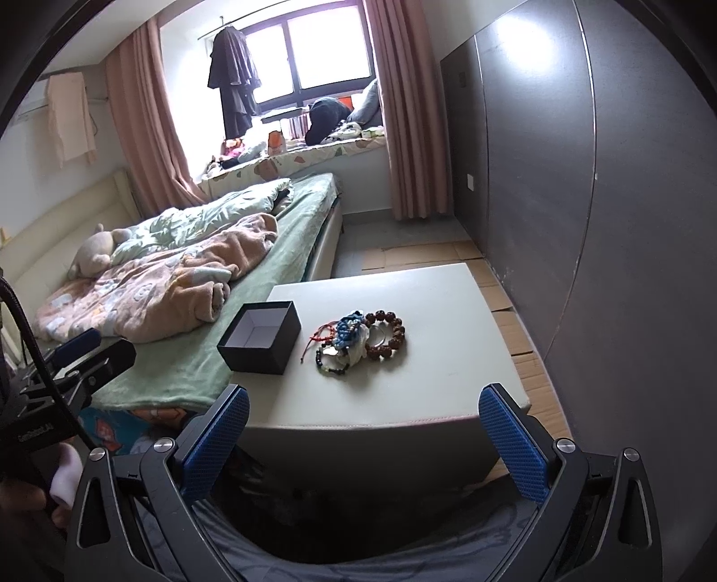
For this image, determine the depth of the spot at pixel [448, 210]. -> Approx. 190.3 cm.
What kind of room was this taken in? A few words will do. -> A bedroom
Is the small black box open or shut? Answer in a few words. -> Open, with no lid on
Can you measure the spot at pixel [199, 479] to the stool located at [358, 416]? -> Approx. 28.5 cm.
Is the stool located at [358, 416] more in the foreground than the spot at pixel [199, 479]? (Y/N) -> N.
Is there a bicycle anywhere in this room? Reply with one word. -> No
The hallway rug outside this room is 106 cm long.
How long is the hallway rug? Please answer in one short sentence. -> The hallway rug is 106 cm long.
